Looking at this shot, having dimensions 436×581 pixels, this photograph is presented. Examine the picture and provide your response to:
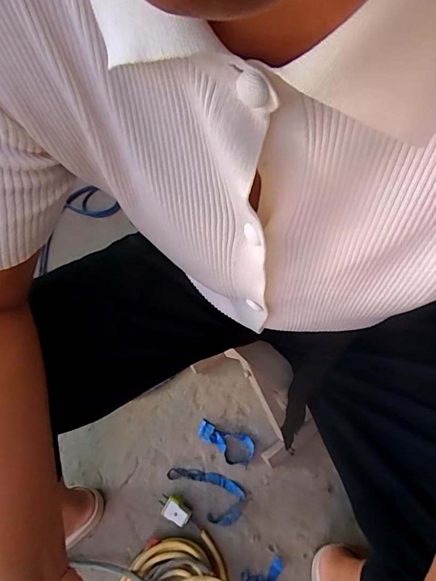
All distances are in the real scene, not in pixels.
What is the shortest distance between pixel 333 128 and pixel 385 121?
34 mm

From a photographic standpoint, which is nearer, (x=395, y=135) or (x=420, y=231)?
(x=395, y=135)

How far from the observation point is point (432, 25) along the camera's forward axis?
0.133 meters

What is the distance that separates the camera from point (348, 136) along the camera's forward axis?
18.5 cm

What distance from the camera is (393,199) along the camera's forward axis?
203 millimetres

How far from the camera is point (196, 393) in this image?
82.5cm

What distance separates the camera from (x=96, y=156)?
9.13 inches

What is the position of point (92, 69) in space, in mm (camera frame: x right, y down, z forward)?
(-59, -104, 188)

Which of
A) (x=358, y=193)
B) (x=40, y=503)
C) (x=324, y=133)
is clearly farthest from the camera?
(x=40, y=503)

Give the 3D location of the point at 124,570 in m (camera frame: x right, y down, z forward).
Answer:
(-0.149, 0.444, 0.624)

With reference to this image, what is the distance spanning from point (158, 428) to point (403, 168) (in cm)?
71.6

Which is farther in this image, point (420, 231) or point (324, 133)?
point (420, 231)

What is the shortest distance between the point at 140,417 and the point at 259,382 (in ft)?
0.915

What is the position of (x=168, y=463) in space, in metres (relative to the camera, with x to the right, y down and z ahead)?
(-0.095, 0.328, 0.748)

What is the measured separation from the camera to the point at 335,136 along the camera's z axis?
187 mm

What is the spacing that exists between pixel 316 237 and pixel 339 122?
73mm

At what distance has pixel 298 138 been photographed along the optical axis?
0.192m

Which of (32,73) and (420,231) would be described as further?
(420,231)

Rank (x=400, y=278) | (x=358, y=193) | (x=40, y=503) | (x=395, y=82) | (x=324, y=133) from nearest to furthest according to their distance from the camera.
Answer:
(x=395, y=82) < (x=324, y=133) < (x=358, y=193) < (x=400, y=278) < (x=40, y=503)

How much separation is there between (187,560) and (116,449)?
23.6cm

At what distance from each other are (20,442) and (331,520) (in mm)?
589

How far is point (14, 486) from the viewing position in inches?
10.48

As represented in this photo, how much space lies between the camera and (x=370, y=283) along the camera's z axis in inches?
10.23
